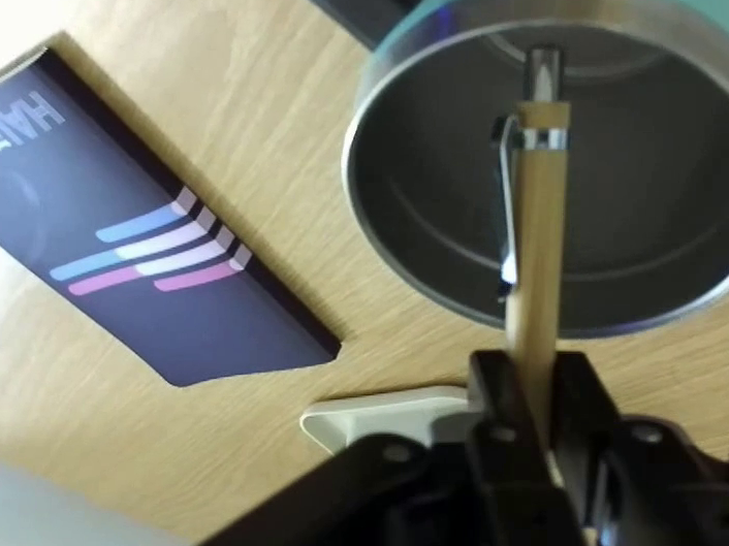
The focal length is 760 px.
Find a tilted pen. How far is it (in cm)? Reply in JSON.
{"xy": [540, 224], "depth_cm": 14.9}
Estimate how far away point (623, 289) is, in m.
0.19
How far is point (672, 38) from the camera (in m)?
0.13
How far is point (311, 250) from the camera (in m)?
0.38
